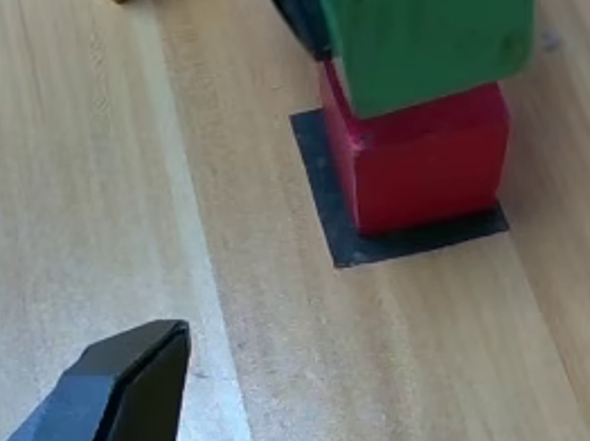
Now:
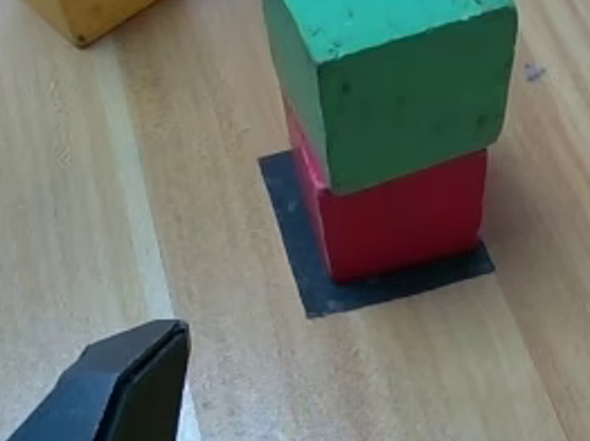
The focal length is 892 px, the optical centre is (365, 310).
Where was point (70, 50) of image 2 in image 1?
[109, 4]
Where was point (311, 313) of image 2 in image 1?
[339, 264]
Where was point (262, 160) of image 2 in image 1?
[293, 118]
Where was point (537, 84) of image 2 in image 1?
[554, 54]
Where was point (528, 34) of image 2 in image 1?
[546, 0]
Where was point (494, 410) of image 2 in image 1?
[505, 357]
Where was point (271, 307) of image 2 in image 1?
[301, 256]
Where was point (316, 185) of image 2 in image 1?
[345, 140]
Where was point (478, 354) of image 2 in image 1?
[492, 306]
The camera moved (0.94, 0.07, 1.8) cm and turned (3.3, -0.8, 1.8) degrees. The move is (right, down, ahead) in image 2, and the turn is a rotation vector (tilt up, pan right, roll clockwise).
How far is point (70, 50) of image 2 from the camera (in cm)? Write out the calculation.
Match in image 1: (109, 4)
Lens distortion: small
Without the rotation = (109, 4) rotated by (-3.3, 0.8, -1.8) degrees = (118, 69)
Disparity in x = 118 - 70 = 48 px
Pixels from centre = 118 - 365 = -247 px
Depth = (focal length × move right - pixels from centre × move ahead) / disparity = (892 × 0.94 - (-247) × 1.8) / 48 = (838.48 - (-444.6)) / 48 = 1283.08 / 48 = 26.7 cm
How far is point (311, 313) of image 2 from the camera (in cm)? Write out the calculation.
Match in image 1: (339, 264)
Lens distortion: small
Without the rotation = (339, 264) rotated by (-3.3, 0.8, -1.8) degrees = (351, 316)
Disparity in x = 351 - 311 = 40 px
Pixels from centre = 351 - 365 = -14 px
Depth = (focal length × move right - pixels from centre × move ahead) / disparity = (892 × 0.94 - (-14) × 1.8) / 40 = (838.48 - (-25.2)) / 40 = 863.68 / 40 = 21.6 cm
